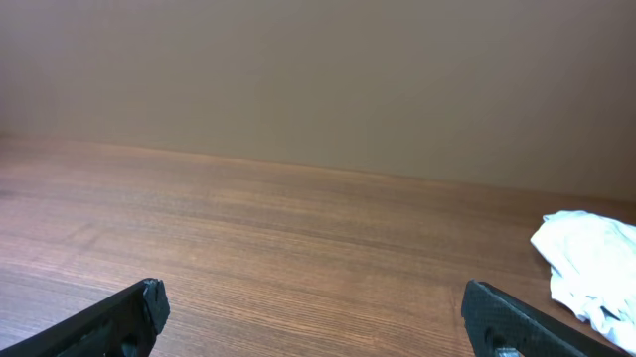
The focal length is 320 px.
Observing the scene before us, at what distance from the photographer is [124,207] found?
489mm

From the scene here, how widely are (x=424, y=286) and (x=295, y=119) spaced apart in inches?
14.87

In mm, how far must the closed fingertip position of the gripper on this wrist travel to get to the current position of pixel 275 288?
272

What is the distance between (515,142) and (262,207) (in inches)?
17.25

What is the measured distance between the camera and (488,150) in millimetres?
561

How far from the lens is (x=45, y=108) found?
0.731 meters

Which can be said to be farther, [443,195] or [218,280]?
[443,195]

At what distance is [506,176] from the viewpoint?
1.885 ft

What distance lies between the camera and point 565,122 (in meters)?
0.516

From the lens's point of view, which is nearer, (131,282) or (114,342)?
(114,342)

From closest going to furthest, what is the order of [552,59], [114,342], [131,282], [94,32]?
1. [114,342]
2. [131,282]
3. [552,59]
4. [94,32]

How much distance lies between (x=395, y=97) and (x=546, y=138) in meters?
0.259

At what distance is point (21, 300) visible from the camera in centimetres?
32.3

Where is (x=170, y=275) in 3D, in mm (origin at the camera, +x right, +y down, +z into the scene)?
(-163, 111, 362)

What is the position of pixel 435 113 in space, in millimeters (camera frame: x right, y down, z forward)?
(207, -110, 553)

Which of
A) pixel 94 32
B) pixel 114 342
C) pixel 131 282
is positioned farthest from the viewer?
pixel 94 32

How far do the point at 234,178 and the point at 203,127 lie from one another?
155 mm

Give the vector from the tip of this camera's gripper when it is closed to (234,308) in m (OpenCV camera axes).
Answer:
(-0.081, 0.098, 0.228)

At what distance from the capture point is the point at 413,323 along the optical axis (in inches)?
12.35

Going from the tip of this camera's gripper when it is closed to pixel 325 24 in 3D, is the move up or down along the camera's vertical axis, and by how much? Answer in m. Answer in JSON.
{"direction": "up", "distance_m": 0.286}

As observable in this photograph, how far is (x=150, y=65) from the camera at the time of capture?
62.7 centimetres

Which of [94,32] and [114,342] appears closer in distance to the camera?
[114,342]

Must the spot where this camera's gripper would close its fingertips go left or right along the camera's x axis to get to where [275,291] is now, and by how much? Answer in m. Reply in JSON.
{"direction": "left", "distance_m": 0.042}

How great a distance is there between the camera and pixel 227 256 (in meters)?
0.395

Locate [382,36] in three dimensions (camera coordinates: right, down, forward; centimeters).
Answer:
(10.8, -22.7, 51.6)

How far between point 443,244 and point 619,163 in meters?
0.362

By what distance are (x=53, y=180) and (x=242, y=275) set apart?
44.3cm
